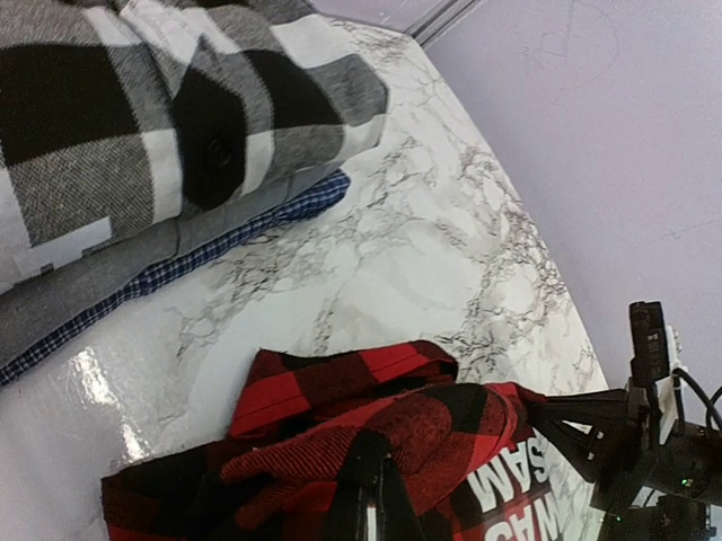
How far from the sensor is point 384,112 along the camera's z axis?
0.173m

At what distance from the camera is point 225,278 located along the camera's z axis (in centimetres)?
18.8

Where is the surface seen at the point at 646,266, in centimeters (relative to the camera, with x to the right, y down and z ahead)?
(40.0, -1.7, 44.6)

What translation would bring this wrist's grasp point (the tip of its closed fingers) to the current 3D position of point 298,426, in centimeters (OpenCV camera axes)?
(-3.2, 1.4, 6.8)

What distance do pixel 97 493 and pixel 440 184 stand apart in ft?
1.156

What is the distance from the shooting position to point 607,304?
0.498 m

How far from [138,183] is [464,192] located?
0.339m

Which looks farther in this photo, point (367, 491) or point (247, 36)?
point (247, 36)

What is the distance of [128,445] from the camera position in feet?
0.424

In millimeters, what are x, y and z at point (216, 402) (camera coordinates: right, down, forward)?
(-71, 58, 162)

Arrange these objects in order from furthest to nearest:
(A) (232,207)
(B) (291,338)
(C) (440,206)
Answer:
(C) (440,206) → (B) (291,338) → (A) (232,207)

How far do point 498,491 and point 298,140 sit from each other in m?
0.221

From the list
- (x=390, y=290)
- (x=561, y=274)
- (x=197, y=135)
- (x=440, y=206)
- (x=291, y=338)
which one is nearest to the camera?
(x=197, y=135)

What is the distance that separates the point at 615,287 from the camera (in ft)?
1.585

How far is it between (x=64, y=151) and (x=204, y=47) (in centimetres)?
5.7

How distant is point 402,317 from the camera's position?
0.849 ft

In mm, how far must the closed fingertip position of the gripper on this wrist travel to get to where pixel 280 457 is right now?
29

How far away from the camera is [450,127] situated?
0.422 meters

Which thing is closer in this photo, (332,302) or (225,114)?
(225,114)

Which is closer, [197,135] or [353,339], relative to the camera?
[197,135]

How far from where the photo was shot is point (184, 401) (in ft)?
0.501

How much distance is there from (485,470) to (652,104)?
1.604 feet

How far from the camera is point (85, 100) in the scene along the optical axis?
2.93 inches

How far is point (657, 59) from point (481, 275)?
393 mm

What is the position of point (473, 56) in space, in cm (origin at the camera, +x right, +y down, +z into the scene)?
(15.9, -33.5, 49.5)

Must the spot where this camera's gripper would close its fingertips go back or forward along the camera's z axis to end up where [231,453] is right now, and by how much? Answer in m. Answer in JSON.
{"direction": "forward", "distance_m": 0.052}

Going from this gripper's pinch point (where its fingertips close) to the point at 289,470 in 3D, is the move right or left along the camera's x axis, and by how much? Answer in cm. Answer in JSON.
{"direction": "left", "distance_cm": 2.4}
